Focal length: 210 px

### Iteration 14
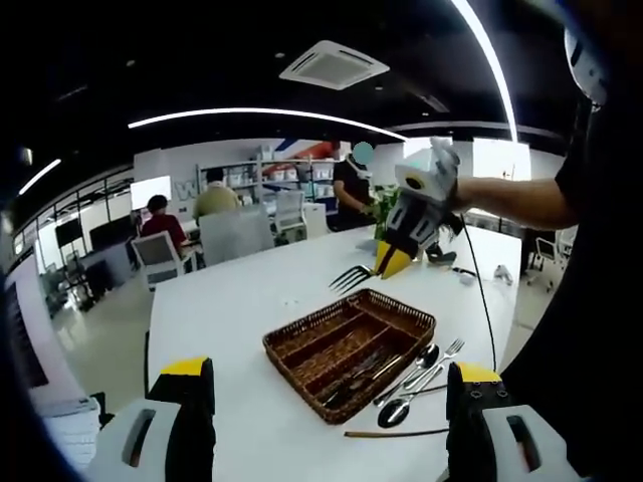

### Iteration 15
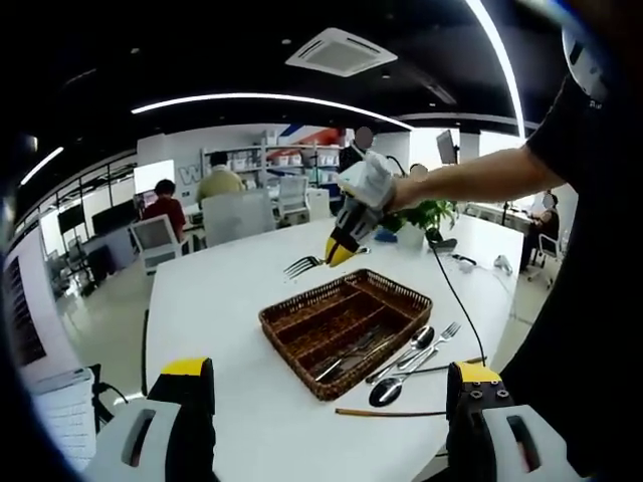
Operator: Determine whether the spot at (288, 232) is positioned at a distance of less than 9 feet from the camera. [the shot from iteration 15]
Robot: yes
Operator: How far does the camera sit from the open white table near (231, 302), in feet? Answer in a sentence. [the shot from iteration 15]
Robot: From the lens, the open white table near (231, 302) is about 1.8 feet away.
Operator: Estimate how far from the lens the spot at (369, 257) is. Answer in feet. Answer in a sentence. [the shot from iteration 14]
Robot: From where the picture was taken, the spot at (369, 257) is about 3.4 feet away.
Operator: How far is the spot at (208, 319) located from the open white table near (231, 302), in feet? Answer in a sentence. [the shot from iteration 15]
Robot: In the real scene, the spot at (208, 319) and the open white table near (231, 302) are separated by 0.3 feet, point to point.
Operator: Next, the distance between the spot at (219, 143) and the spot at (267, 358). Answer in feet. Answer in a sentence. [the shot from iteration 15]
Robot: The distance separating the spot at (219, 143) and the spot at (267, 358) is roughly 16.9 feet.
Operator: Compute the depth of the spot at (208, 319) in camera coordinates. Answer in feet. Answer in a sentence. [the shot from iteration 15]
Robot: Along the camera's viewing axis, the spot at (208, 319) is 1.5 feet out.
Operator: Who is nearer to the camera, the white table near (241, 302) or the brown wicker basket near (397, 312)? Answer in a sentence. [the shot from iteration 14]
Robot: Between the white table near (241, 302) and the brown wicker basket near (397, 312), the one closer to the camera is the brown wicker basket.
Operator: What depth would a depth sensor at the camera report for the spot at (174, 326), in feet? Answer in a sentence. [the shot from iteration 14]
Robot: From the lens, the spot at (174, 326) is about 1.7 feet away.
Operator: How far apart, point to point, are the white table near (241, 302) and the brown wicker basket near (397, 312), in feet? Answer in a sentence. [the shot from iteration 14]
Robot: The white table near (241, 302) and the brown wicker basket near (397, 312) sit about 1.7 feet from each other.
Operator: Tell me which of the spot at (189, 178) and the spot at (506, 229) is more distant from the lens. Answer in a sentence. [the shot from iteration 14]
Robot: Between the spot at (189, 178) and the spot at (506, 229), the one lying at greater depth is the spot at (189, 178).
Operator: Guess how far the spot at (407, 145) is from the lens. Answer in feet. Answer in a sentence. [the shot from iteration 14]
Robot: The spot at (407, 145) has a depth from the camera of 17.0 feet.
